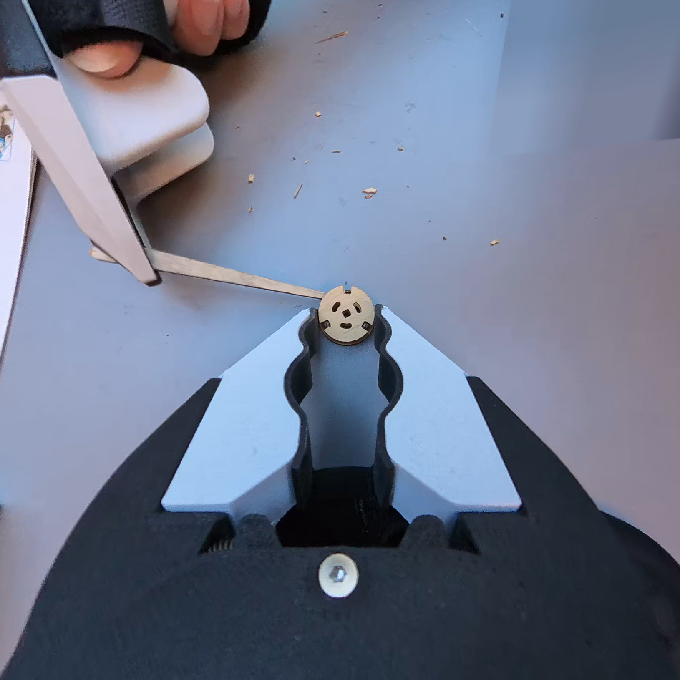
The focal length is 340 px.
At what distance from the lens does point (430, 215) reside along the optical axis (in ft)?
0.538

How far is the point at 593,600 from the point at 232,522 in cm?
6.1

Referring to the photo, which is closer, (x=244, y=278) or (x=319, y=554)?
(x=319, y=554)

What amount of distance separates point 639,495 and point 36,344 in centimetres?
27.6

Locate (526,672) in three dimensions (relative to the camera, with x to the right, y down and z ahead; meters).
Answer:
(0.023, 0.041, 0.040)

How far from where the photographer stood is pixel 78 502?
145 millimetres

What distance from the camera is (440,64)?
0.578ft

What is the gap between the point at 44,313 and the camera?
6.22 inches

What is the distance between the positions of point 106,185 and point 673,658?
0.260 m

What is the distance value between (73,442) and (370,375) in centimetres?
13.3

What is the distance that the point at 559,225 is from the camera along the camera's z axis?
16.3 cm

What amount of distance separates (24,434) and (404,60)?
256mm

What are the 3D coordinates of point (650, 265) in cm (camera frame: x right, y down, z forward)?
(15.1, -3.6, 15.9)

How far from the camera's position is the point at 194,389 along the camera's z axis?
152mm

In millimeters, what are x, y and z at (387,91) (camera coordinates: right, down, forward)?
(25, -128, 174)

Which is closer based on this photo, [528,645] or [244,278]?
[528,645]

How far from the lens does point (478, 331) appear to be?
0.155 m

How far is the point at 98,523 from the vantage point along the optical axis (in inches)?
2.43

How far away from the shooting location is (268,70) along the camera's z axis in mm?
176

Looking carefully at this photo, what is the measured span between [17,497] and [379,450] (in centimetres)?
16.7
